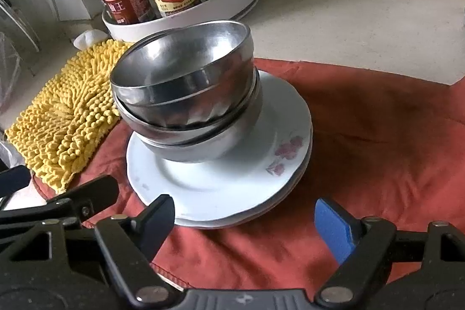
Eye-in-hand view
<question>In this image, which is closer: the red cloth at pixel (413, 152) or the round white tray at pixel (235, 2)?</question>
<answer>the red cloth</answer>
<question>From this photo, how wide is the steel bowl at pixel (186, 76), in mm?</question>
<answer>98 mm</answer>
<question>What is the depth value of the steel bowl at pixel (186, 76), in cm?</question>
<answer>19.1 cm</answer>
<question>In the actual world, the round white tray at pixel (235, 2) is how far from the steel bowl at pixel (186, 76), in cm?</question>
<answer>30.2 cm</answer>
